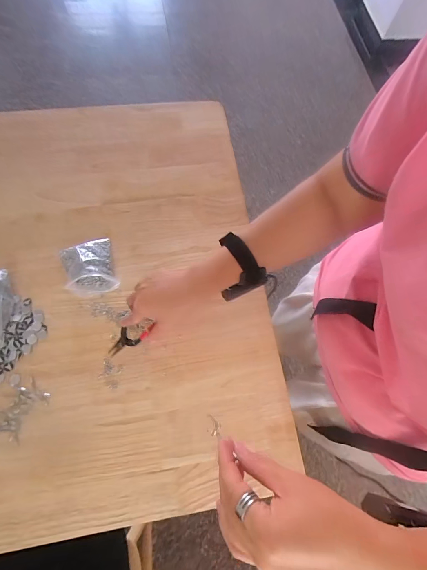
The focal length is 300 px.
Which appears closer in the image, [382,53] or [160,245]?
[160,245]

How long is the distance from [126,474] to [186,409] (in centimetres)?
12.4

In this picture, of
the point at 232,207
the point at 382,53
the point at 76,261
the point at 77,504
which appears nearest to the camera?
the point at 77,504

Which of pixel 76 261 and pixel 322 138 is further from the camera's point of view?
pixel 322 138

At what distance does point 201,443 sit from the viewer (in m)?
0.461

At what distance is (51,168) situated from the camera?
62.7cm

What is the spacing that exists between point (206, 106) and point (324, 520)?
2.440 ft

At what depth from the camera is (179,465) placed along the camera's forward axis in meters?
0.450

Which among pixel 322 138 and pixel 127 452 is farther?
pixel 322 138

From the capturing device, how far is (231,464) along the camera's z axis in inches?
9.89

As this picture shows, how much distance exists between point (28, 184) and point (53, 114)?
191 millimetres

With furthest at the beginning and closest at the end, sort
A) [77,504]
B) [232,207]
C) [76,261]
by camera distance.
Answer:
[232,207] → [76,261] → [77,504]

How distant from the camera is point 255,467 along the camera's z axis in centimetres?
25.9

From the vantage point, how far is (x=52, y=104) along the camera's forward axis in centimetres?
169.2

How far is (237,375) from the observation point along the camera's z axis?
0.500 metres

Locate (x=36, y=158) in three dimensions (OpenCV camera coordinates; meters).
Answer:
(-0.375, -0.268, 0.632)

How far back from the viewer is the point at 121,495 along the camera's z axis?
0.434m

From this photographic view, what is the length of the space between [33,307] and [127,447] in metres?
0.283

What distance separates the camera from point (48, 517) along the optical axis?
42.1 centimetres

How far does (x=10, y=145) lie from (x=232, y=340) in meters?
0.632

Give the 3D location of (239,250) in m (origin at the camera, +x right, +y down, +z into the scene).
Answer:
(0.034, -0.045, 0.392)

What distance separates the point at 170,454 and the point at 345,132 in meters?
1.710

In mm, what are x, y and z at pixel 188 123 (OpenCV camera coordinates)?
(-57, -364, 674)
